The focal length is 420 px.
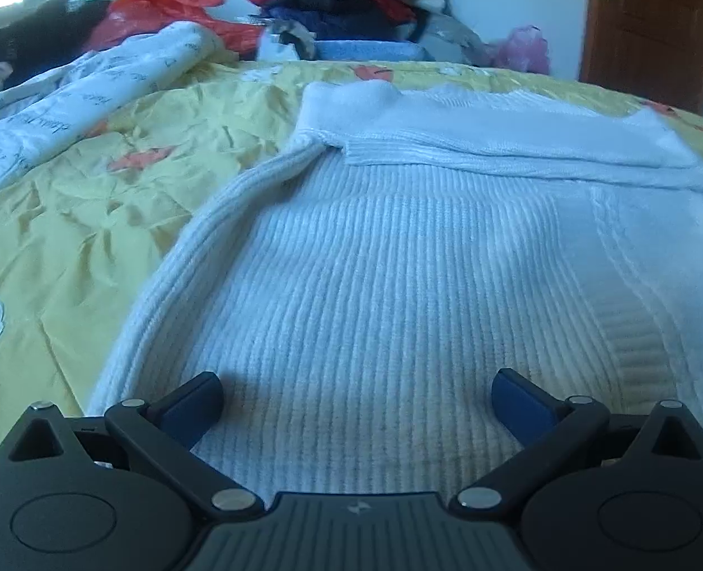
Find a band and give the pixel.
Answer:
[504,139]

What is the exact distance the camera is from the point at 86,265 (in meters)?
0.207

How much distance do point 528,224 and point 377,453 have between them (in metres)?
0.159

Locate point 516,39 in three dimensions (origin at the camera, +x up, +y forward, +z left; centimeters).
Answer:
(118.3, 165.8, -79.3)

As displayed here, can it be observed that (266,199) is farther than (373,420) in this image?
Yes

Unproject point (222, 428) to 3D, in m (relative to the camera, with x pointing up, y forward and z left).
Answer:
(-0.048, 0.131, 0.043)

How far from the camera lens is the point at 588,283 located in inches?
7.35

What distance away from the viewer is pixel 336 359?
15.4 centimetres

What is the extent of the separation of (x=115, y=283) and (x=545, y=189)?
271 mm

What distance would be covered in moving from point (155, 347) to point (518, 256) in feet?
0.565

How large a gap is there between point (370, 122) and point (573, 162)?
167mm

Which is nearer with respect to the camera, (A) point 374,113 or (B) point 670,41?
(A) point 374,113

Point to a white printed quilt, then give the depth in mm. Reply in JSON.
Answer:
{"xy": [28, 127], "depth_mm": 336}

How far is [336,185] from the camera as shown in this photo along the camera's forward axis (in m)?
0.264

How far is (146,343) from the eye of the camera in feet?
0.450

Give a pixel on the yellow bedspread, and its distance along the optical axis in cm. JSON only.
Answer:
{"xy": [61, 216], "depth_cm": 25.0}

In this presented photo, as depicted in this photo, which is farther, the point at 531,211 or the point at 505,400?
the point at 531,211

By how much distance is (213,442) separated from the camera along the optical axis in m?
0.126

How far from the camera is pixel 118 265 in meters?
0.205

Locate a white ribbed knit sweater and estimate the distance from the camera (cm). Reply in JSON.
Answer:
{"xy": [408, 284], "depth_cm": 18.7}

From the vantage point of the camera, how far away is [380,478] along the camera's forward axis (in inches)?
4.66
